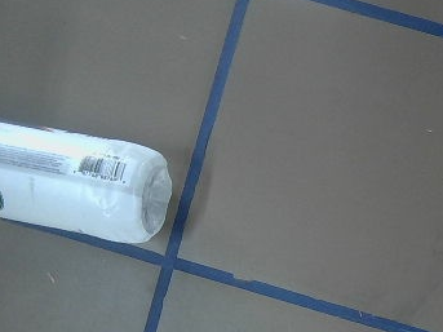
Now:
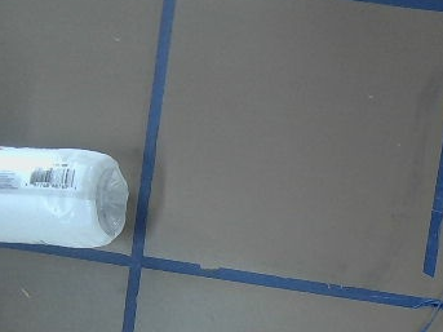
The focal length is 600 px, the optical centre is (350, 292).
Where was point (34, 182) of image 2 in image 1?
[82, 170]
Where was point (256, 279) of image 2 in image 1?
[288, 297]
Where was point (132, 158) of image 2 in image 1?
[180, 157]
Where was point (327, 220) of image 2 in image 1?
[368, 247]
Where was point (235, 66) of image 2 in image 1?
[298, 81]
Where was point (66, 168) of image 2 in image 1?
[117, 161]
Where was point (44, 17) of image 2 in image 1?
[112, 5]
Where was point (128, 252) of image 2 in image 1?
[162, 252]
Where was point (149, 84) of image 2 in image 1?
[208, 87]
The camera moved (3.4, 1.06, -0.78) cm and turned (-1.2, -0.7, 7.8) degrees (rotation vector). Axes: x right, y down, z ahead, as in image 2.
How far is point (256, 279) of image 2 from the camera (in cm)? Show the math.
Same point in image 1: (288, 297)
Lens distortion: small
With the camera's turn undone = (288, 297) rotated by (1.2, 0.7, -7.8) degrees = (296, 292)
Disparity in x = 296 − 256 = 40 px
Pixels from centre = 296 − 350 = -54 px
Depth = (focal length × move right − pixels from centre × move ahead) / disparity = (600 × 3.4 − (-54) × (-0.78)) / 40 = (2040 − 42.12) / 40 = 1997.88 / 40 = 49.9 cm
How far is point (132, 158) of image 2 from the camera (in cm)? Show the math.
Same point in image 1: (180, 157)
Lens distortion: small
With the camera's turn undone = (180, 157) rotated by (1.2, 0.7, -7.8) degrees = (170, 168)
Disparity in x = 170 − 132 = 38 px
Pixels from centre = 170 − 350 = -180 px
Depth = (focal length × move right − pixels from centre × move ahead) / disparity = (600 × 3.4 − (-180) × (-0.78)) / 38 = (2040 − 140.4) / 38 = 1899.6 / 38 = 50.0 cm
